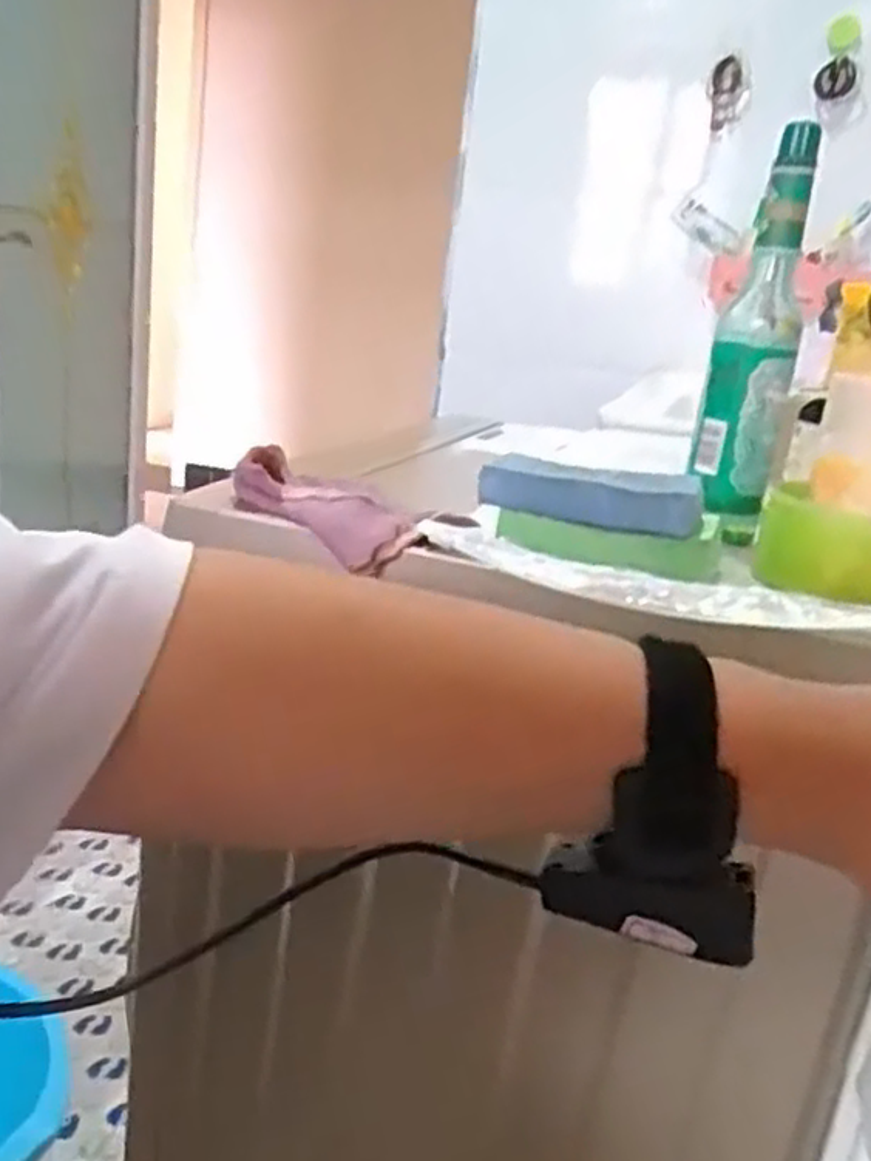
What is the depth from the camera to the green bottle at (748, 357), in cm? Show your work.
Edge pixels: (809, 120), (725, 538)
Real size parallel to the image plane: about 25.5 cm
Size in the image = sqrt((809 - 725)^2 + (538 - 120)^2) = 426 px
Focal length: about 1000 px
Distance from the camera = focal length * real size / size in the image = 1000 * 25.5 / 426 = 59.9 cm
